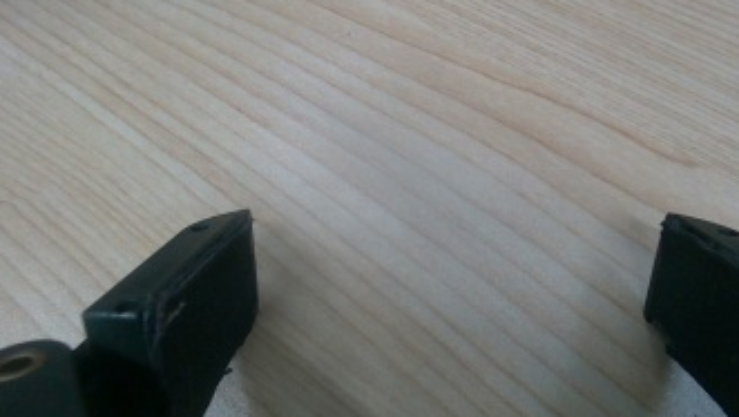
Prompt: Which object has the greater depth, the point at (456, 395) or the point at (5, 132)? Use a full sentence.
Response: Out of the point at (456, 395) and the point at (5, 132), the one further from the camera is the point at (5, 132).

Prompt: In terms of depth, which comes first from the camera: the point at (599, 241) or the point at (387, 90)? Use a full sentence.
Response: Between the point at (599, 241) and the point at (387, 90), the lens is nearest to the point at (599, 241).

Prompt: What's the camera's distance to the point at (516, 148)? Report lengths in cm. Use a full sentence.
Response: The point at (516, 148) appears at a camera distance of 12.0cm.

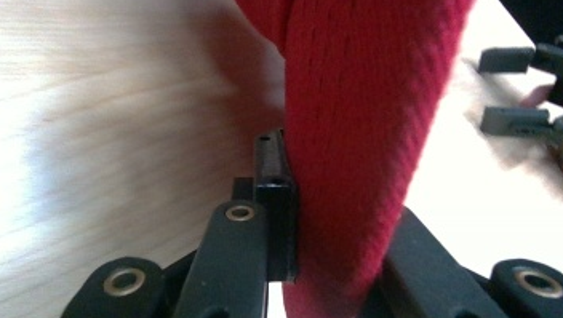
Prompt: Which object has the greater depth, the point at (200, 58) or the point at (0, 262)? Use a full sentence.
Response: Out of the point at (200, 58) and the point at (0, 262), the one further from the camera is the point at (200, 58).

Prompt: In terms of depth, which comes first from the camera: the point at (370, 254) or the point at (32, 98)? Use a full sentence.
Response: Between the point at (370, 254) and the point at (32, 98), the lens is nearest to the point at (370, 254).

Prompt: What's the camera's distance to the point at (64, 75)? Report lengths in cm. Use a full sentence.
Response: The point at (64, 75) appears at a camera distance of 13.3cm.

